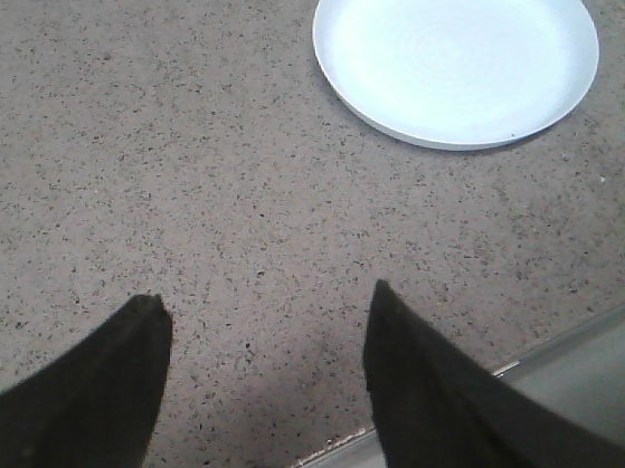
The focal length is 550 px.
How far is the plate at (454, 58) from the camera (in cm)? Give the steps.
True size ≈ 17.7 cm
Opposite edges: (318, 58), (597, 58)
Apparent size = 597 - 318 = 279 px
Distance from the camera = focal length * true size / apparent size = 550 * 17.7 / 279 = 34.9 cm
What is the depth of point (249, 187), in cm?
34.0
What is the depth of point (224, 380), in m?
0.29
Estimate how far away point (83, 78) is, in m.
0.39
